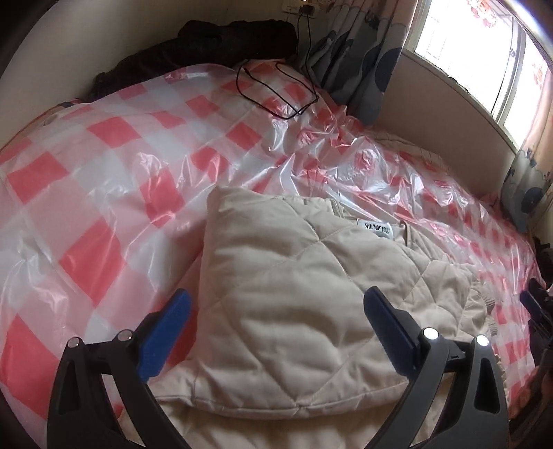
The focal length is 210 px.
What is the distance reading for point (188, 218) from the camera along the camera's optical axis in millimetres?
244

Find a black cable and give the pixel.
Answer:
(277, 104)

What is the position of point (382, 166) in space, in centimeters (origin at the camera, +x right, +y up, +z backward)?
(28.1, 17.5, -50.2)

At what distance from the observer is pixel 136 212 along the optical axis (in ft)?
0.586

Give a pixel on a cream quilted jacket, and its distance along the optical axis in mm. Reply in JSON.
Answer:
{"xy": [287, 304], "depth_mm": 159}

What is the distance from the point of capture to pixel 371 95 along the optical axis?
59.8 cm

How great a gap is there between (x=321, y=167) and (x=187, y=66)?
38.4 centimetres

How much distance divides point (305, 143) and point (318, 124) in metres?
0.108

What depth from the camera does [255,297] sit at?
0.522 feet

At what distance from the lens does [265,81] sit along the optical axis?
442 millimetres

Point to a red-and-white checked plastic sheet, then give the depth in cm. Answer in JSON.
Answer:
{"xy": [114, 162], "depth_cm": 16.0}

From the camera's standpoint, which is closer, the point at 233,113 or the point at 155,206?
the point at 155,206

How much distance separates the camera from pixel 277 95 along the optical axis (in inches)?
17.49

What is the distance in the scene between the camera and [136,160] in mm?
187

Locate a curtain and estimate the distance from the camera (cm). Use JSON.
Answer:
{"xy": [359, 62], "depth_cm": 53.6}

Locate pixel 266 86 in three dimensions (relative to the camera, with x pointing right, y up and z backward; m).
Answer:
(-0.026, 0.360, -0.436)

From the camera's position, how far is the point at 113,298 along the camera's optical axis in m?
0.138

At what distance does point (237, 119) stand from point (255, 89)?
0.373ft

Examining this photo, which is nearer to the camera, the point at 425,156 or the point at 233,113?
the point at 233,113

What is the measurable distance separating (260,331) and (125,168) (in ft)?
0.659

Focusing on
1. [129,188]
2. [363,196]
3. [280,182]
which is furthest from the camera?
[363,196]
